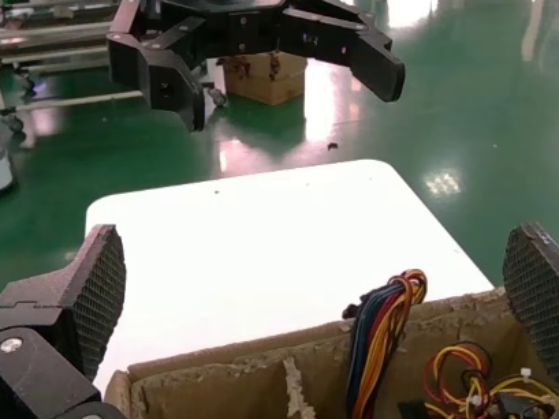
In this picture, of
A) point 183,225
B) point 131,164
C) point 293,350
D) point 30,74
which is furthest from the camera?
point 30,74

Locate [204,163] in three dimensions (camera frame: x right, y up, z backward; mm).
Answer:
(-346, 213, -2741)

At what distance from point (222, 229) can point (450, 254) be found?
0.361 m

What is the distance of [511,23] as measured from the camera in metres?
4.249

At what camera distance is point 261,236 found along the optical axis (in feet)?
3.142

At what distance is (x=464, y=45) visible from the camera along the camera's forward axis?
3898 mm

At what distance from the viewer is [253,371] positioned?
401 millimetres

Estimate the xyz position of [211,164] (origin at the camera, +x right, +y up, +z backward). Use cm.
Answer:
(-31.2, 20.5, -272.2)

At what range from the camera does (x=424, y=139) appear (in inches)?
112.26

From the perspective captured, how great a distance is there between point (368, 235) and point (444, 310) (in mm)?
522

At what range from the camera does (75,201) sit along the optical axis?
2.510 metres

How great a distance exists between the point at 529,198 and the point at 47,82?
2.843m

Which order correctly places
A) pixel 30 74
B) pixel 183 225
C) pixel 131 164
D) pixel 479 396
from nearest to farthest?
1. pixel 479 396
2. pixel 183 225
3. pixel 131 164
4. pixel 30 74

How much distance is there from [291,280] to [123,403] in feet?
1.686

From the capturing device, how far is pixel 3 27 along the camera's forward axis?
10.257 ft

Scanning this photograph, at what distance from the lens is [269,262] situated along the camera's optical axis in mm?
898

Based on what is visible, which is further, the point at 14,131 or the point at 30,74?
the point at 30,74

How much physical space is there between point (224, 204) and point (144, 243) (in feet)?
0.539

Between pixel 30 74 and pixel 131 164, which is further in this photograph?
pixel 30 74

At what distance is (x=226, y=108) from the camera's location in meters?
3.228

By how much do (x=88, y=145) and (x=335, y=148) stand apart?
120.8 centimetres

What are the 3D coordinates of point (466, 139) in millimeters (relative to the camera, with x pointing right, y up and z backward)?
(887, 330, -2834)

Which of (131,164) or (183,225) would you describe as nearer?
(183,225)
